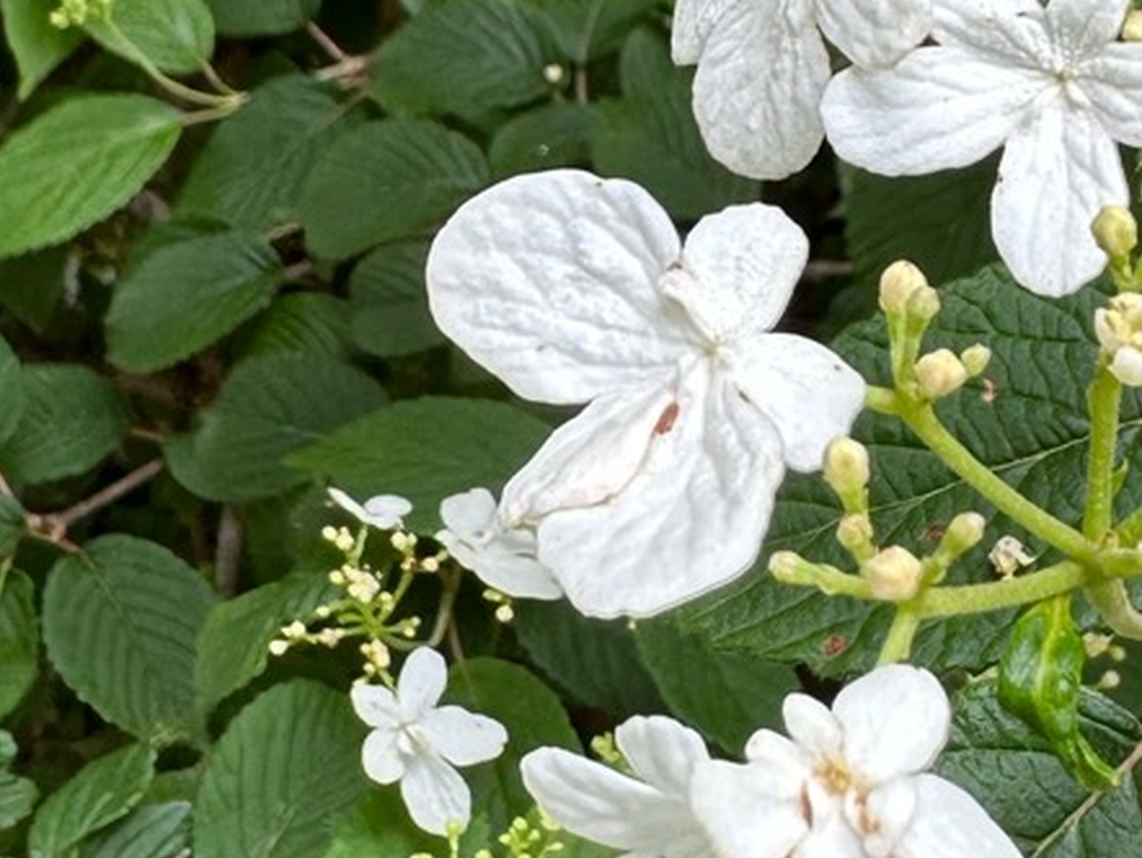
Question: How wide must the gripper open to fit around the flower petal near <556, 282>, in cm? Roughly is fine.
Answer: Approx. 2 cm.

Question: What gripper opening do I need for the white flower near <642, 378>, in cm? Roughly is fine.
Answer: Approx. 4 cm.

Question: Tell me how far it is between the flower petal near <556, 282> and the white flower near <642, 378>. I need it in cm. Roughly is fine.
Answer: Approx. 1 cm.

